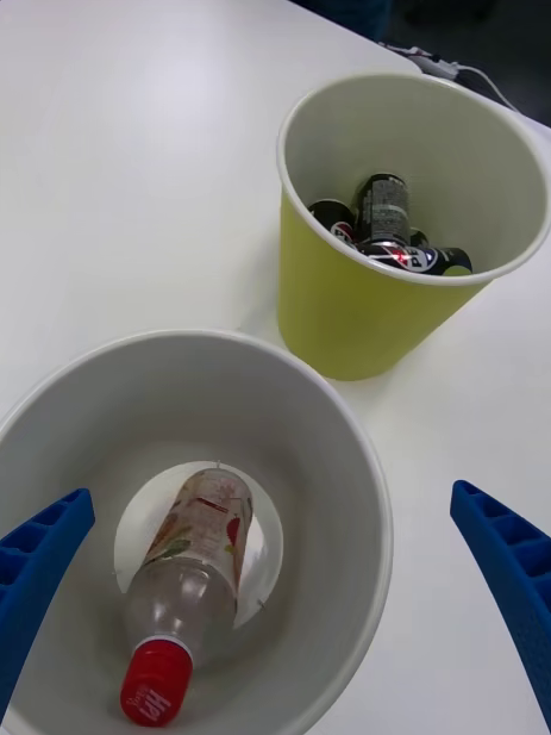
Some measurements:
The range from the camera to the spot at (414,452) is 48cm.
The spot at (108,129) is farther from the camera than the spot at (198,714) by 39cm.
Measured from the camera, the plastic bottle seen at (189,585) is 25cm away.
In camera coordinates, the spot at (413,708) has a depth of 39cm.
Comparing the spot at (512,13) with the spot at (81,267), the object at greater depth is the spot at (512,13).
The distance from the camera to the spot at (39,7) is 72cm.
Between the spot at (413,708) and the plastic bottle seen at (189,585), the distance is 28cm.
